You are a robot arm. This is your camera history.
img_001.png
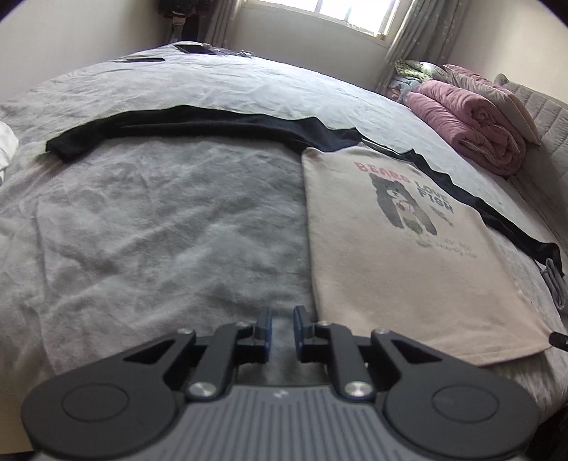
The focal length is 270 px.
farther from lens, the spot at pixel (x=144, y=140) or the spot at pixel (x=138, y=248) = spot at pixel (x=144, y=140)
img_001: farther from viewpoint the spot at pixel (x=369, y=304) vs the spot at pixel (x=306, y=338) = spot at pixel (x=369, y=304)
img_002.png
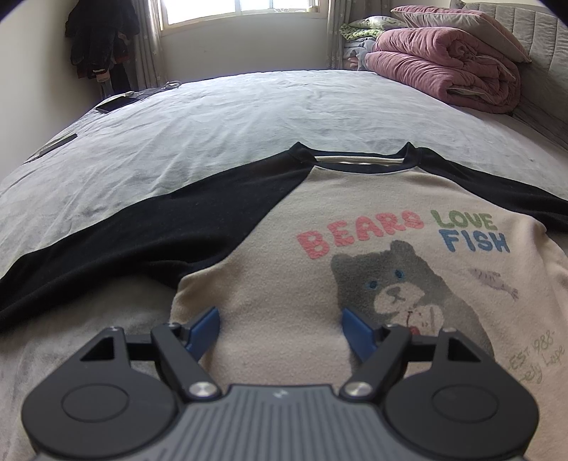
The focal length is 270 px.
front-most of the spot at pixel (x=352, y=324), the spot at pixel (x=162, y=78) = spot at pixel (x=352, y=324)
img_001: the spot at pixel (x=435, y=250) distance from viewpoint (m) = 0.287
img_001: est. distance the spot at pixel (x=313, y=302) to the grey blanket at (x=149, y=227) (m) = 0.146
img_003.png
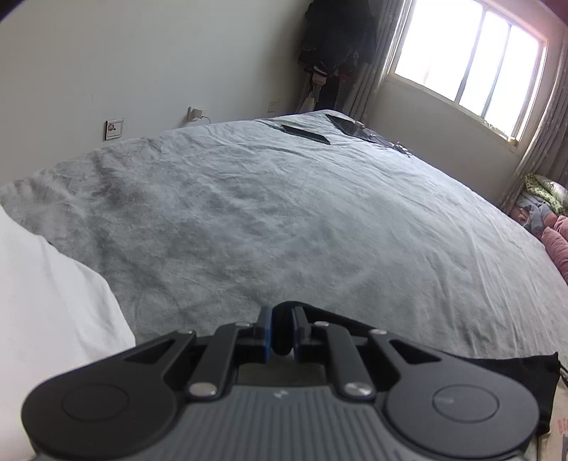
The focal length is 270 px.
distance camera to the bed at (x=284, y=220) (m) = 0.356
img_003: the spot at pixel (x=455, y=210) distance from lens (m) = 0.687
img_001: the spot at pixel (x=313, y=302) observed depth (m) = 0.196
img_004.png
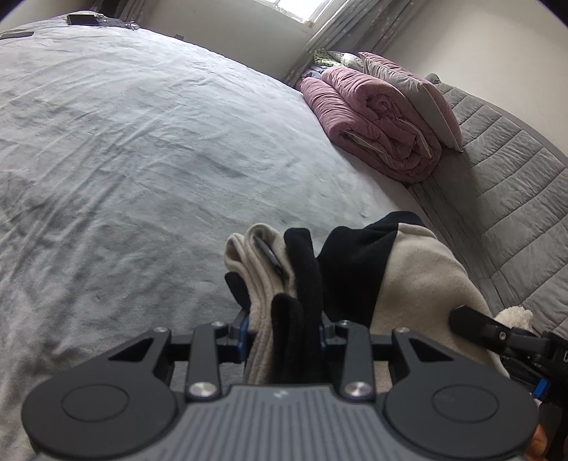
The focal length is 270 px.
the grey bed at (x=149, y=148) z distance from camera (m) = 0.326
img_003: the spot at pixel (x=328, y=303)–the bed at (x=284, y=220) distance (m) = 0.141
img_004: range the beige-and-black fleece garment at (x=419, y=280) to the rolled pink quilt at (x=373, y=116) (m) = 0.898
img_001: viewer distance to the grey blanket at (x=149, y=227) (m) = 0.202
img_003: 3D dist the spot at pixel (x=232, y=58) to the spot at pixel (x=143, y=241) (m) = 1.522
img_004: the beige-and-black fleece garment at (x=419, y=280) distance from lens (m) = 0.162
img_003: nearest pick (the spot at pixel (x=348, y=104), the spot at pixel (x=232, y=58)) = spot at pixel (x=232, y=58)
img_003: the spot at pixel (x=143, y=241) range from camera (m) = 0.254
